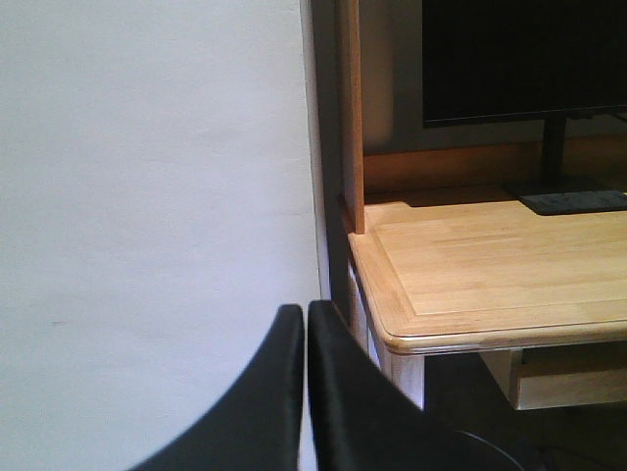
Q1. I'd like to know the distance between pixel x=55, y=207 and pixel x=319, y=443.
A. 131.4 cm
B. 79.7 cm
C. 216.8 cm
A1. B. 79.7 cm

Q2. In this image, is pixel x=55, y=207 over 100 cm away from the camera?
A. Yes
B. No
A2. B. No

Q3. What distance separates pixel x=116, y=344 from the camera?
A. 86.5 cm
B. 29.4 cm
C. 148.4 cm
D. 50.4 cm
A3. A. 86.5 cm

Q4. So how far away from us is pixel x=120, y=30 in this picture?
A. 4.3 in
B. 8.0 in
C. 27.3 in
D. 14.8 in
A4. C. 27.3 in

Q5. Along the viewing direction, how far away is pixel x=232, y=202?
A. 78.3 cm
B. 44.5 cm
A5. A. 78.3 cm

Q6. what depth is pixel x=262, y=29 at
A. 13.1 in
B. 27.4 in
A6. B. 27.4 in

